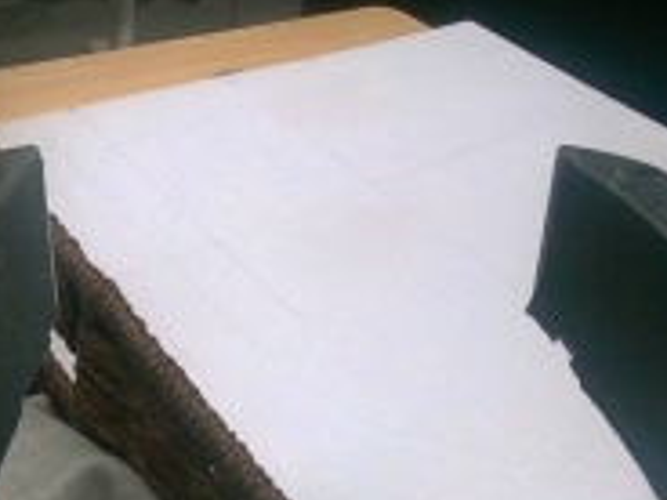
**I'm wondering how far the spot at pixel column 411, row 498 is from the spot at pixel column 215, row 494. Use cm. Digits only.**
15.7

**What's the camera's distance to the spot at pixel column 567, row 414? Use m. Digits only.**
0.360

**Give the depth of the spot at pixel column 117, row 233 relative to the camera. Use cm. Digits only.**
39.0

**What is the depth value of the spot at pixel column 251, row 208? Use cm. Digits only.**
43.2

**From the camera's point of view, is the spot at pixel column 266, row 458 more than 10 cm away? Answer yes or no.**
Yes

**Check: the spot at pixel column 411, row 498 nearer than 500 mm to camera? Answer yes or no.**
Yes

